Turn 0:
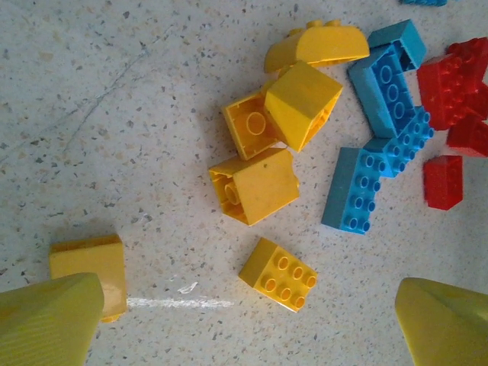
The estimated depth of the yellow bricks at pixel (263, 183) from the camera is 0.164 meters.
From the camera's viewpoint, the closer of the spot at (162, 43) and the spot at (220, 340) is the spot at (162, 43).
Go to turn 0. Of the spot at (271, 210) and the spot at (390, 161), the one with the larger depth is the spot at (390, 161).
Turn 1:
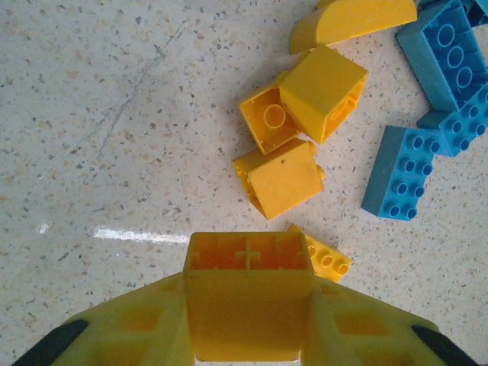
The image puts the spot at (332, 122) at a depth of 0.161 meters.
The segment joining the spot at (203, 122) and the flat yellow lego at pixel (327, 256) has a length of 0.120 meters.
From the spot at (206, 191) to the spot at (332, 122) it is 0.084 meters.
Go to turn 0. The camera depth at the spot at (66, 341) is 0.078 meters.
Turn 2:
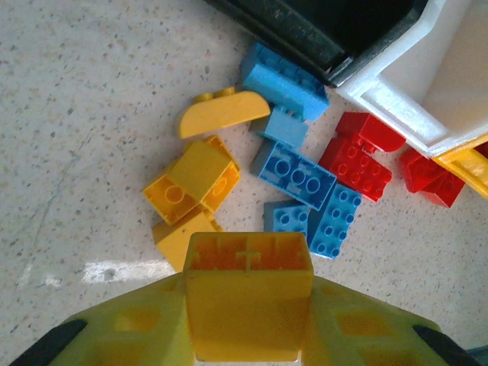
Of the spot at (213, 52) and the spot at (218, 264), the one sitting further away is the spot at (213, 52).
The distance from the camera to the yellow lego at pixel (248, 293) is 0.078 meters.
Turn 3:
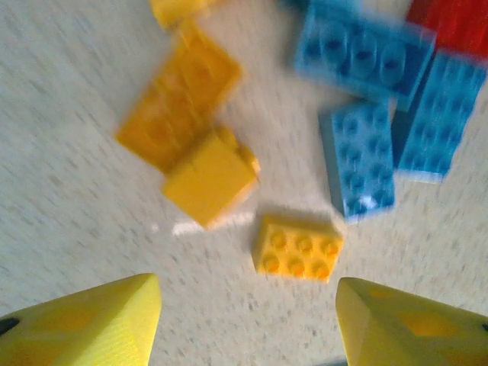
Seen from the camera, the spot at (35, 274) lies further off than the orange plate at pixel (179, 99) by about 0.044 meters.
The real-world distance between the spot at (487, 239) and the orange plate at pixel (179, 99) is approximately 0.235 meters.
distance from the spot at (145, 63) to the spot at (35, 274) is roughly 0.144 meters
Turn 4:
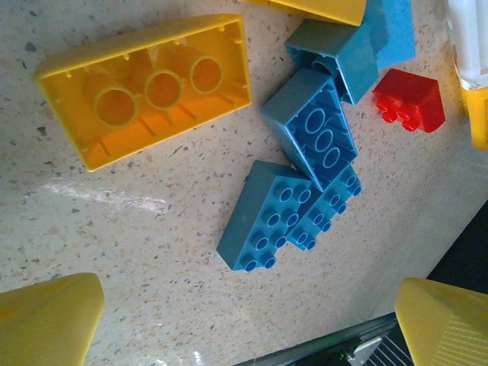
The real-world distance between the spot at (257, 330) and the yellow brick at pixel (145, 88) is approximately 0.256 meters.
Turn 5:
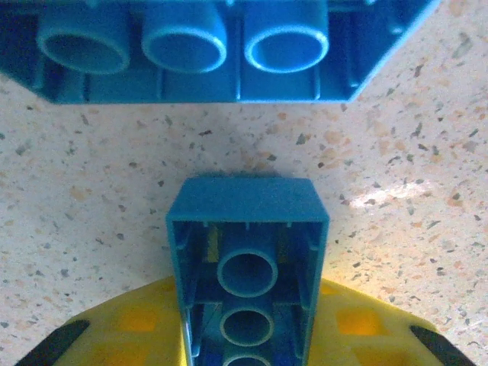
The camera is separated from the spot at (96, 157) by 0.077 meters.
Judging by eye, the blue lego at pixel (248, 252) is 0.064 meters from the camera.
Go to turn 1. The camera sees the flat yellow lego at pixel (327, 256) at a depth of 0.200 meters.
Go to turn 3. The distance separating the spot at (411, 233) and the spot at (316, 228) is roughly 0.075 meters.
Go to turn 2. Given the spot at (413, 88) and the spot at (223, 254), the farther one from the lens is the spot at (413, 88).
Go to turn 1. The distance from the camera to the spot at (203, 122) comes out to 0.173 meters.
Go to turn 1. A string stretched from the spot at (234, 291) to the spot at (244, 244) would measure 0.016 meters.
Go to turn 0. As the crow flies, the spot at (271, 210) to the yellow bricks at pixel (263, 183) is 0.017 meters.
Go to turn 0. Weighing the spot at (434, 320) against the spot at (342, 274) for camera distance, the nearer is the spot at (434, 320).
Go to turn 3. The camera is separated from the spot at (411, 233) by 0.204 meters.
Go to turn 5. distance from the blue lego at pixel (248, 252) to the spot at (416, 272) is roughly 0.060 meters
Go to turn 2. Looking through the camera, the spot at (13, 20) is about 0.171 meters away.
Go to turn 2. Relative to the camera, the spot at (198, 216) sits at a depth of 0.200 meters.
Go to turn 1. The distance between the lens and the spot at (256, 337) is 0.084 meters.
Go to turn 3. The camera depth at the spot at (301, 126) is 0.169 meters.
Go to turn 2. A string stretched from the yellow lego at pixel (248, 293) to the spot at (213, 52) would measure 0.183 meters.
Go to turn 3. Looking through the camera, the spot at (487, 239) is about 0.214 meters away.
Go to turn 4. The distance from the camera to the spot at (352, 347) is 0.524 meters.
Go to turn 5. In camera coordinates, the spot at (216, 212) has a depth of 0.061 meters.
